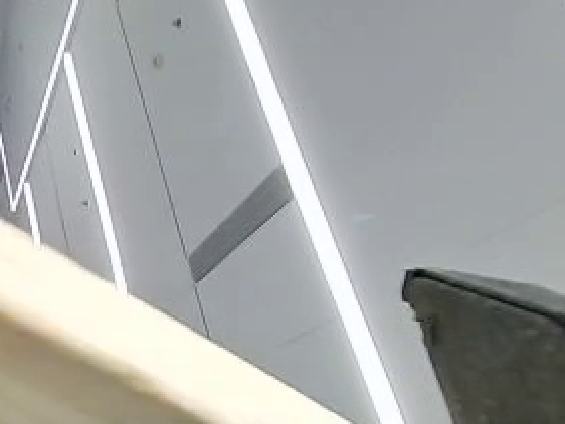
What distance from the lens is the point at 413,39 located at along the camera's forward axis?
2.00m

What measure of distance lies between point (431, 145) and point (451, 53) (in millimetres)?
255

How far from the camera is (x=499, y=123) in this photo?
179.9cm

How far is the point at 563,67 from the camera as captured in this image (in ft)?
5.49

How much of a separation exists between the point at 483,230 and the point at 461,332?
1.80 m

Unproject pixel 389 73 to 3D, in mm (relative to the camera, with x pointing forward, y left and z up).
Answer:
(2072, -314, 427)

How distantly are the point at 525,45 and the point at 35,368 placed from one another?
1.84 m

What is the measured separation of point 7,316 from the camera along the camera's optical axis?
6.0 cm

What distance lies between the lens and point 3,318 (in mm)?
60

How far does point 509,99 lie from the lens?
1.77 meters

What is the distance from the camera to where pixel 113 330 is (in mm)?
71

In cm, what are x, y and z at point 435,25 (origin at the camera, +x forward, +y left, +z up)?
(193.8, -41.4, 52.5)

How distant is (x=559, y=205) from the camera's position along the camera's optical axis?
1.68 metres

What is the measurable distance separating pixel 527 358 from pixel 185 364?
4.1 centimetres

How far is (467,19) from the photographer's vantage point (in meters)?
1.86

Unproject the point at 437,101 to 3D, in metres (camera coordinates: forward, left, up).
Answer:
(1.935, -0.426, 0.311)

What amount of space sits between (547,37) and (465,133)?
295mm
